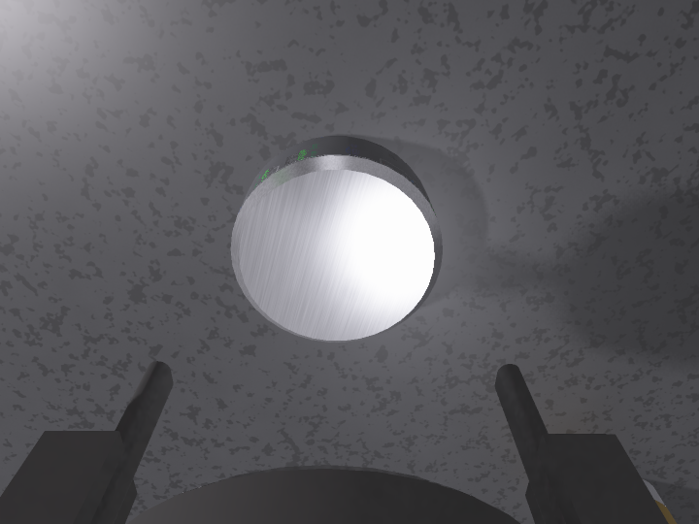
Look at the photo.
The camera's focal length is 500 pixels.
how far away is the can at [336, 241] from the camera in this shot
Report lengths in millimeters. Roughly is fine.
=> 195 millimeters
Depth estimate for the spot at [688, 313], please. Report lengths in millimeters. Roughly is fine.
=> 258 millimeters
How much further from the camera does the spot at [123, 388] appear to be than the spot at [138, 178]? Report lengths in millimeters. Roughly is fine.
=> 57 millimeters
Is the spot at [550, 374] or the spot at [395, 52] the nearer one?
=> the spot at [395, 52]
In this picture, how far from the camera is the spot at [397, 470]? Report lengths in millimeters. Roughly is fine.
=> 311 millimeters
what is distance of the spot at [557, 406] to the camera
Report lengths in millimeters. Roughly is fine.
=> 287 millimeters
